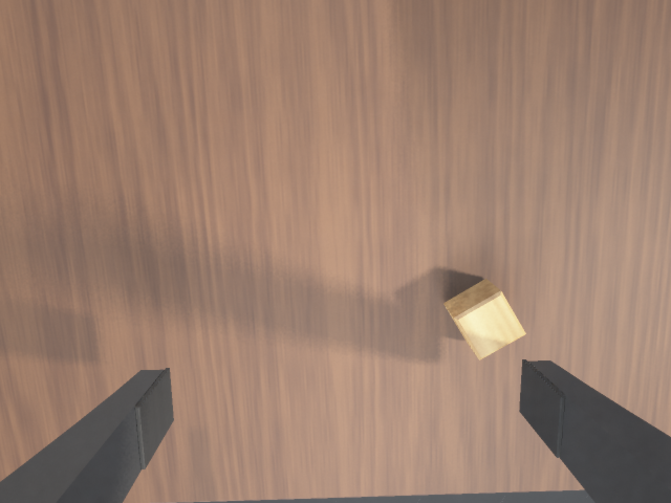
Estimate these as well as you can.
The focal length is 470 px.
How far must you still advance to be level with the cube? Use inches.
0.3
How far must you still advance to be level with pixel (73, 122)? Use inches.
1.1
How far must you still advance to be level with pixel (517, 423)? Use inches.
0.9
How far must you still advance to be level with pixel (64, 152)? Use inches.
1.1
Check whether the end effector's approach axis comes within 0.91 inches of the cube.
nope
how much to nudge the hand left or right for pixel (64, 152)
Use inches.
left by 3.6
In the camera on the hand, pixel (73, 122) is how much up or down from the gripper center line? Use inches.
up by 3.1
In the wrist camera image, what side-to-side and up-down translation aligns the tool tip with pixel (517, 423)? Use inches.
right by 2.5, down by 1.0
